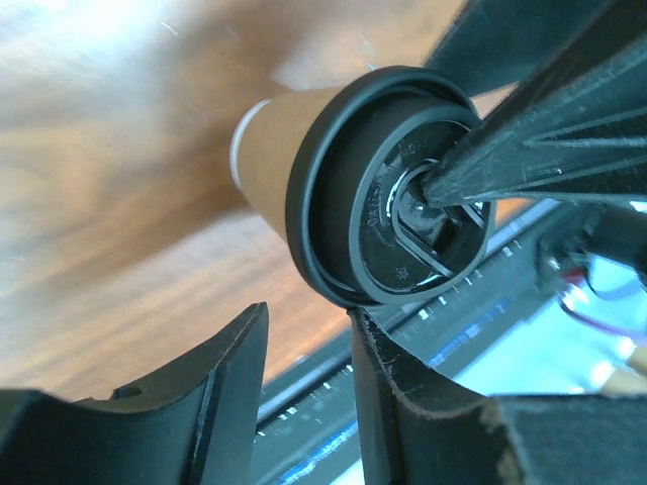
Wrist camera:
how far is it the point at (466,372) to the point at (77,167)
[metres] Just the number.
0.391
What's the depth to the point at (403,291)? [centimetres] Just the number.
14.2
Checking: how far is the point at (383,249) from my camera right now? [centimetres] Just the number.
13.0
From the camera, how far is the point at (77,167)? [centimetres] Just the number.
16.2
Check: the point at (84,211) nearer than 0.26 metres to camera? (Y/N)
Y
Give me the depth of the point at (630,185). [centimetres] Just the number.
11.4
